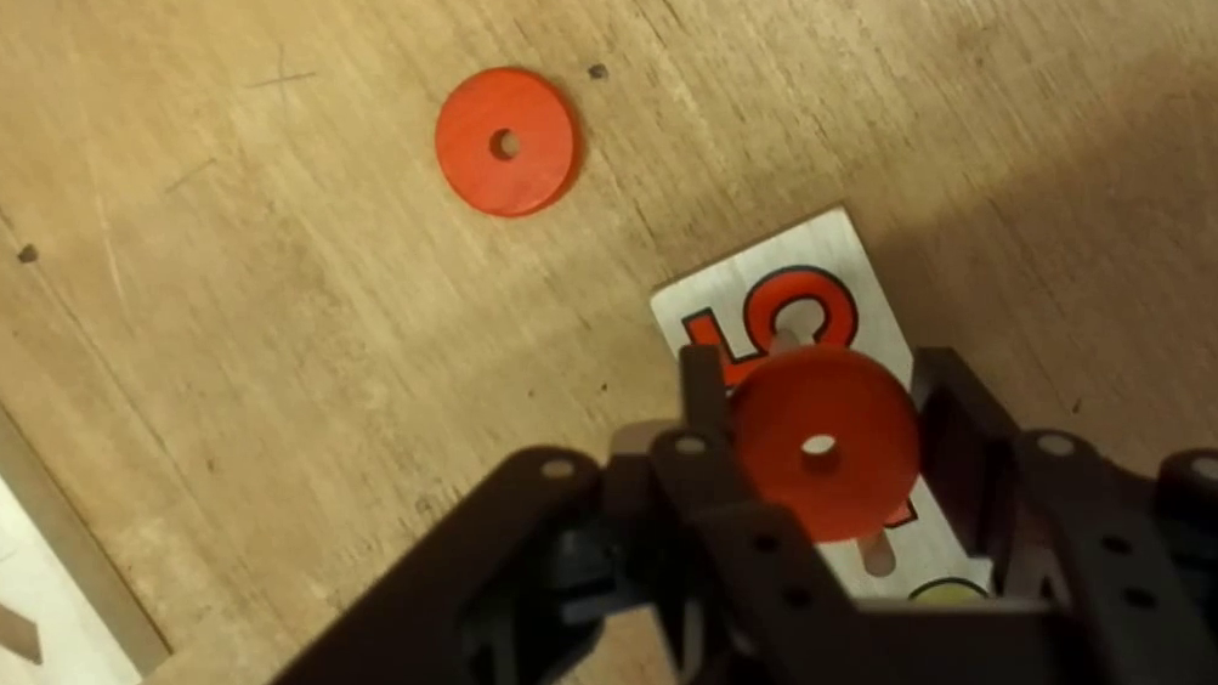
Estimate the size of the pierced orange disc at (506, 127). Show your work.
Actual size ≈ 3.6 cm
Opposite edges: (506, 68), (506, 215)
Size in the image = 215 − 68 = 147 px
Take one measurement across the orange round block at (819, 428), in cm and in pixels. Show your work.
Actual size ≈ 3.5 cm
Opposite edges: (752, 371), (903, 501)
Size in the image = √((903 − 752)² + (501 − 371)²) = 199 px
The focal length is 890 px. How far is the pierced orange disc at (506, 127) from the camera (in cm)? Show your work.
Depth = focal length × actual size ÷ size in the image = 890 × 3.6 ÷ 147 = 21.8 cm
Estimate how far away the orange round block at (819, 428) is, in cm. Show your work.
Depth = focal length × actual size ÷ size in the image = 890 × 3.5 ÷ 199 = 15.7 cm
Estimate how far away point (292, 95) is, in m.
0.235
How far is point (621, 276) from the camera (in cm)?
23.4
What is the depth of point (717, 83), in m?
0.223
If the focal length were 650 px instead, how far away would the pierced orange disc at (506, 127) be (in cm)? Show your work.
Depth = focal length × actual size ÷ size in the image = 650 × 3.6 ÷ 147 = 15.9 cm
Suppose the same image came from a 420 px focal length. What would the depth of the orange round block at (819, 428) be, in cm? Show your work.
Depth = focal length × actual size ÷ size in the image = 420 × 3.5 ÷ 199 = 7.4 cm
